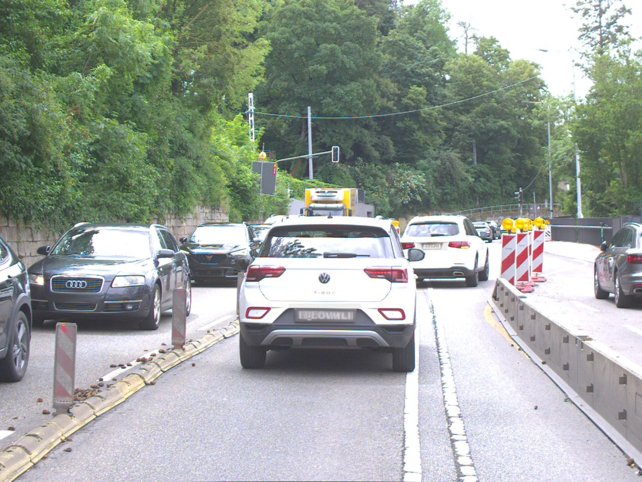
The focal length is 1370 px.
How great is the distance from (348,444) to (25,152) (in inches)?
647

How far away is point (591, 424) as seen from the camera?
418 inches

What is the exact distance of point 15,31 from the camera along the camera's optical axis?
99.4 feet

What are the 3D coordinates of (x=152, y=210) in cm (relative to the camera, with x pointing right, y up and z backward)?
(-473, 86, -3851)

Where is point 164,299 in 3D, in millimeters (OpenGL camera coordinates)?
(-2112, -787, -18493)

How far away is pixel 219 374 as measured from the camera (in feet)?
44.9

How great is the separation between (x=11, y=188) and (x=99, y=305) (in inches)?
310

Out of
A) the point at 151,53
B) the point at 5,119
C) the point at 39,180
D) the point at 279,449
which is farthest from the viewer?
the point at 151,53

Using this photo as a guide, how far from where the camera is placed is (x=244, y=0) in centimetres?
4781

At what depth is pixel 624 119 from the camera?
60.6 m

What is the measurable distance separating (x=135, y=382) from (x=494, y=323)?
946cm

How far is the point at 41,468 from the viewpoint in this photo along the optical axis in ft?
27.2

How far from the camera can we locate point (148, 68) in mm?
33430

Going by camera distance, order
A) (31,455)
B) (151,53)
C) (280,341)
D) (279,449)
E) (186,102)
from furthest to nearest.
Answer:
(186,102) → (151,53) → (280,341) → (279,449) → (31,455)

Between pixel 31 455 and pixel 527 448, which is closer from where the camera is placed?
pixel 31 455

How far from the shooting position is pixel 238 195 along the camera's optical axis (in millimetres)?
55692

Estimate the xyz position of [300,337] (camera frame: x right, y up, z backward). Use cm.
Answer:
(-19, -88, -1275)

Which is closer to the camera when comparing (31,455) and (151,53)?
(31,455)

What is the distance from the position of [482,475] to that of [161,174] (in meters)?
31.3

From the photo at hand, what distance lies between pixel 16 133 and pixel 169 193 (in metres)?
17.8

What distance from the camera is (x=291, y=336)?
12732 mm

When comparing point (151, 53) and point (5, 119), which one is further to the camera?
point (151, 53)

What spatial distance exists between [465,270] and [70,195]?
8.69 metres
